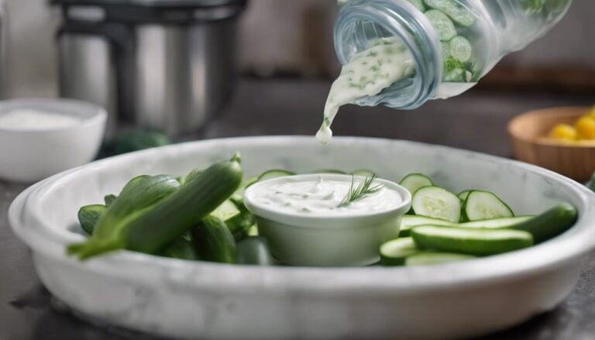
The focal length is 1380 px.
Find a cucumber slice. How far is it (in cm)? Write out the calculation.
Pixel: (470, 239)
Opposite edges: (411, 236), (532, 242)
Span in the image = sqrt((532 - 411)^2 + (242 - 236)^2) = 121 px
Real span: about 7.6 cm
Depth = focal length * real span / span in the image = 1380 * 7.6 / 121 = 86.7 cm
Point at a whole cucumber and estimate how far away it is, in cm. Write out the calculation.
Pixel: (549, 222)
Opposite edges: (510, 228), (577, 212)
Span in the image = sqrt((577 - 510)^2 + (228 - 212)^2) = 69 px
Real span: about 4.5 cm
Depth = focal length * real span / span in the image = 1380 * 4.5 / 69 = 90.0 cm
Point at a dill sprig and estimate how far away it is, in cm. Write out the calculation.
Pixel: (359, 190)
Opposite edges: (337, 205), (375, 177)
Span in the image = sqrt((375 - 337)^2 + (205 - 177)^2) = 47 px
Real span: about 3.2 cm
Depth = focal length * real span / span in the image = 1380 * 3.2 / 47 = 94.0 cm
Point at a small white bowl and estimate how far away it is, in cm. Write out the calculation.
Pixel: (326, 228)
Opposite edges: (258, 226), (397, 231)
Span in the image = sqrt((397 - 258)^2 + (231 - 226)^2) = 139 px
Real span: about 9.2 cm
Depth = focal length * real span / span in the image = 1380 * 9.2 / 139 = 91.3 cm
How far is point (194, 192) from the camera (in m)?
0.885
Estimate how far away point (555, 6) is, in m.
1.044
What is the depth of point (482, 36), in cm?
97.6
